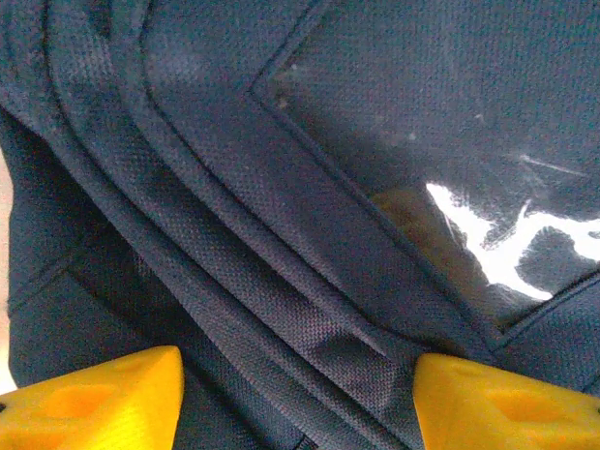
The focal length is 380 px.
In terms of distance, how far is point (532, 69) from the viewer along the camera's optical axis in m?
0.088

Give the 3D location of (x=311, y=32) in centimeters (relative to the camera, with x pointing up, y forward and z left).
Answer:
(4.2, 8.2, -0.2)

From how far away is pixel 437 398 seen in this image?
0.080m

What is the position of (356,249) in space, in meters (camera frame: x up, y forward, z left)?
(-0.006, 0.093, -0.014)

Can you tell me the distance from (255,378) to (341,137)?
0.062m

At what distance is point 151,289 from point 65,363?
0.028 meters

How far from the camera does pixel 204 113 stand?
0.267 feet

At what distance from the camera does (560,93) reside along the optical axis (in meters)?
0.091

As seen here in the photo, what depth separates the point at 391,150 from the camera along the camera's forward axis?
9.3cm

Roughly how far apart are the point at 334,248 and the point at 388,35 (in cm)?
4.9

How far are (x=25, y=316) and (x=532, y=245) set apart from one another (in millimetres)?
133

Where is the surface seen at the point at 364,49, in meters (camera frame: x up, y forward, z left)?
(0.039, 0.084, -0.014)

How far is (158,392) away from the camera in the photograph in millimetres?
78

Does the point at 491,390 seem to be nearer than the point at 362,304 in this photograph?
Yes

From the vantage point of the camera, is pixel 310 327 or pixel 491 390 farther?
pixel 310 327

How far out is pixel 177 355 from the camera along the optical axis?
8.9cm

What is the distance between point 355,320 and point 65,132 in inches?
3.08

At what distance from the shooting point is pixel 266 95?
3.36 inches

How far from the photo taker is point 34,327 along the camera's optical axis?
96 millimetres

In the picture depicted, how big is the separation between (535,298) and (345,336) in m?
0.055

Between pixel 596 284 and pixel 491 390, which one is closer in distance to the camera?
pixel 491 390
